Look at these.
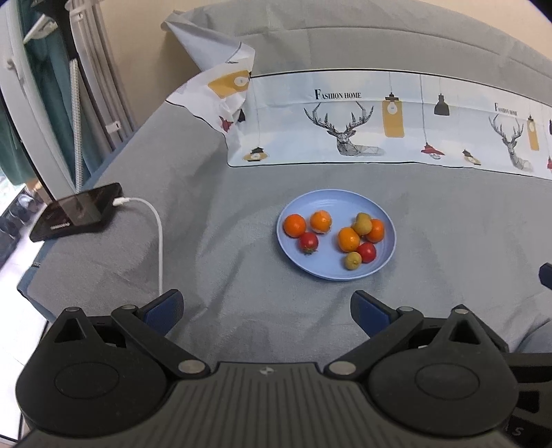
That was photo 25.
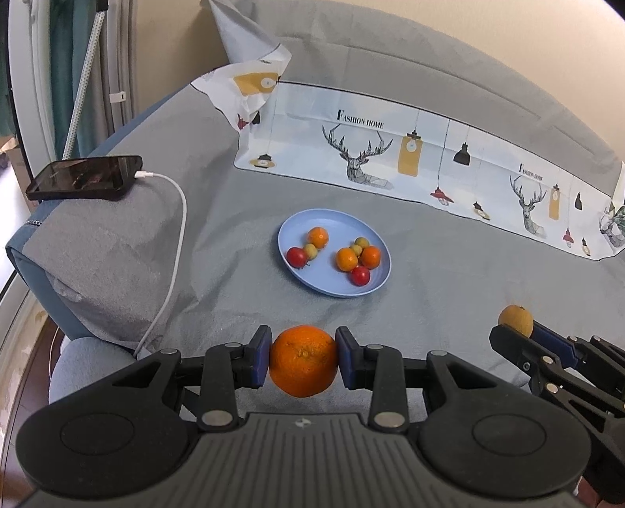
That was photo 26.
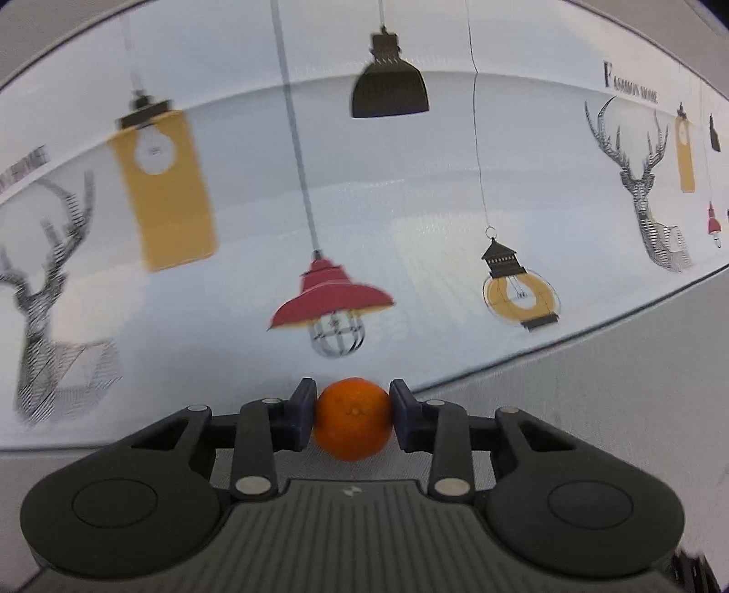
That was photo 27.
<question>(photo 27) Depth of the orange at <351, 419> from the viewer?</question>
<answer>123 millimetres</answer>
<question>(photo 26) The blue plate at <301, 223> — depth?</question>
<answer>525 millimetres</answer>
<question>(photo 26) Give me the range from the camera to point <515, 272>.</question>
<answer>593 millimetres</answer>
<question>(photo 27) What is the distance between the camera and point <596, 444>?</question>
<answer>166 millimetres</answer>
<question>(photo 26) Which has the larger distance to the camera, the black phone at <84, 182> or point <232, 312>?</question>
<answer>Point <232, 312></answer>
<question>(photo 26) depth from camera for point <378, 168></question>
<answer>752 millimetres</answer>
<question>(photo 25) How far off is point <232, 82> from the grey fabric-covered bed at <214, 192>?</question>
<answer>309 millimetres</answer>
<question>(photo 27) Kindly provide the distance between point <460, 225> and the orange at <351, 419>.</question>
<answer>180 millimetres</answer>
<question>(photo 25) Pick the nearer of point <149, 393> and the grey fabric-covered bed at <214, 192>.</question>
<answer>Point <149, 393></answer>
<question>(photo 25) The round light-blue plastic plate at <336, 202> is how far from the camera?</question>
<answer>465 millimetres</answer>
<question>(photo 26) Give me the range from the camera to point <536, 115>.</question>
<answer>659 millimetres</answer>
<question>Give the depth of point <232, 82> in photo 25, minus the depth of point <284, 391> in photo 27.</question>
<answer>380 millimetres</answer>
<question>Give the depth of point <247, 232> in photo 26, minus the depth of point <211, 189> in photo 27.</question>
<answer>284 millimetres</answer>
